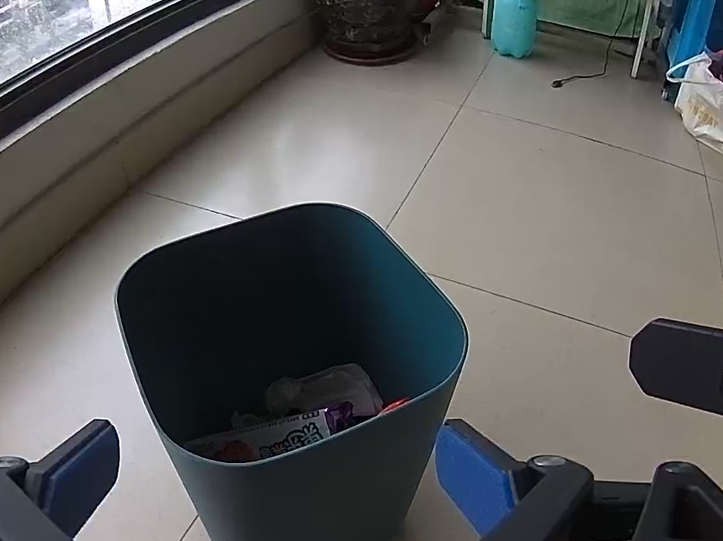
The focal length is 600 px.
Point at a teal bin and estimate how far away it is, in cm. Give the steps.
Location: (304, 289)
Endpoints: (233, 223), (390, 537)
Size in the image = sqrt((390 - 233)^2 + (537 - 223)^2) = 351 px
Actual size: about 31.7 cm
Depth = focal length * actual size / size in the image = 600 * 31.7 / 351 = 54.2 cm
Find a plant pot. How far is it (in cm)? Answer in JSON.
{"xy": [365, 13], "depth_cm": 138.8}
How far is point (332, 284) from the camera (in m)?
0.56
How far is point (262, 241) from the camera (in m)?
0.54
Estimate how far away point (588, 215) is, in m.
0.94
